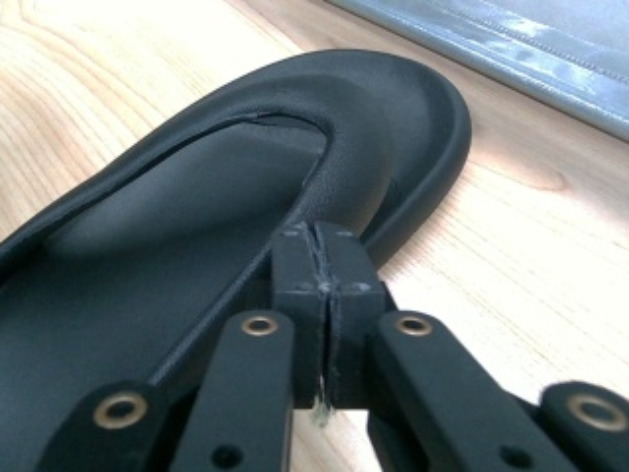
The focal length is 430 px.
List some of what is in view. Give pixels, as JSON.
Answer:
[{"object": "sandal", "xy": [158, 276]}]

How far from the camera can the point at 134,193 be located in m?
0.172

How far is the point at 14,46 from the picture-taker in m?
0.262

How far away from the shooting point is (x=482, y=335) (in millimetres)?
150

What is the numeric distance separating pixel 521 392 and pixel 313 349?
93 millimetres

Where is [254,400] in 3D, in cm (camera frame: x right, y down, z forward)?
(-0.8, 2.1, 5.5)

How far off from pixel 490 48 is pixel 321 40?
8.5 cm

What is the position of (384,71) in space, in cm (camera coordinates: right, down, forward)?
(3.1, -7.4, 19.5)

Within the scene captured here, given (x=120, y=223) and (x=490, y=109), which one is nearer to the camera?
(x=120, y=223)

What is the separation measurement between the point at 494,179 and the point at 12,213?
0.219 m

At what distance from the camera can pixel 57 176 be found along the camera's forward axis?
202mm

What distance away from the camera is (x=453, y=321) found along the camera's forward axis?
0.504ft

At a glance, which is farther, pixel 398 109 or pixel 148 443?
pixel 398 109

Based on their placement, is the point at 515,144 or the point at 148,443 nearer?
the point at 148,443

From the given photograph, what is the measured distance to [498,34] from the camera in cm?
21.8

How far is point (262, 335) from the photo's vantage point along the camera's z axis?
70mm

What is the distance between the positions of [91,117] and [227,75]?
0.077m

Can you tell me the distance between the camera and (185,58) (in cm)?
23.9
